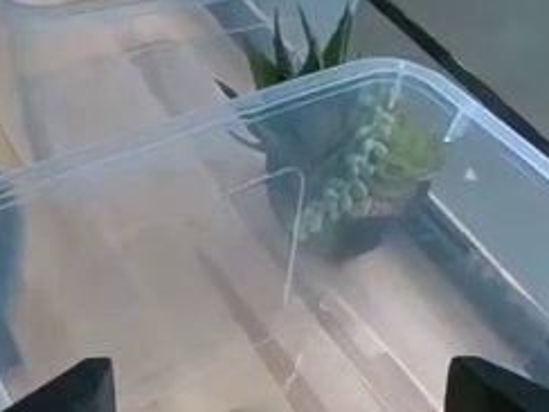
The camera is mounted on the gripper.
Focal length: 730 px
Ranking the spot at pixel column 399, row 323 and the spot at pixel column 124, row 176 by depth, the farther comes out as the spot at pixel column 399, row 323.
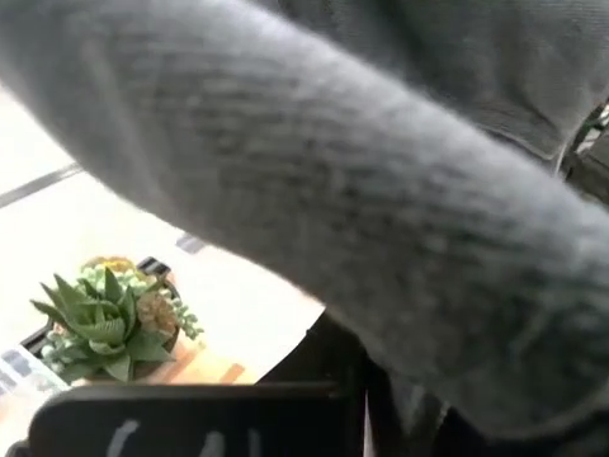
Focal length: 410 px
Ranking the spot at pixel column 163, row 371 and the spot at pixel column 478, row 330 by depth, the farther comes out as the spot at pixel column 163, row 371.
